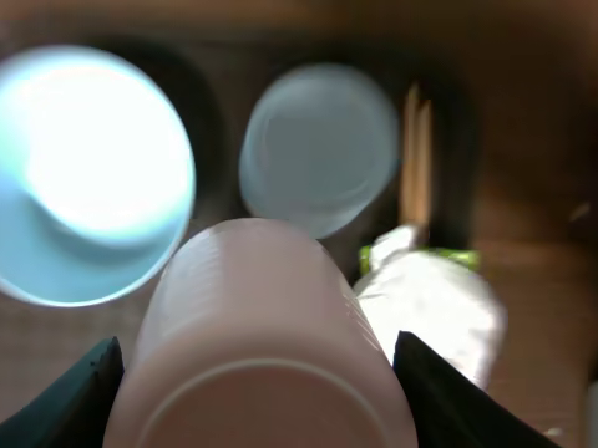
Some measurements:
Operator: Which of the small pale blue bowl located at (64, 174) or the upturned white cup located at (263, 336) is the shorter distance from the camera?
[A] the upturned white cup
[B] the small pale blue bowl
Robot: [A]
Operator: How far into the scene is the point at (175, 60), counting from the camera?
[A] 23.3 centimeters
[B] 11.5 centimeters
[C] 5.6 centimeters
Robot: [A]
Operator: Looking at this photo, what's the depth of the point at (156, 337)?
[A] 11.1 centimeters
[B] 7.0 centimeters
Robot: [B]
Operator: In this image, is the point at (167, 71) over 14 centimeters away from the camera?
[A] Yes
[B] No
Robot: [A]
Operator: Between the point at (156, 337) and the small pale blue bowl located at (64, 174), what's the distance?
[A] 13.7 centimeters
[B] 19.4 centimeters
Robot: [B]
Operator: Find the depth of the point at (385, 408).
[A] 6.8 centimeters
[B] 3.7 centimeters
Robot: [A]
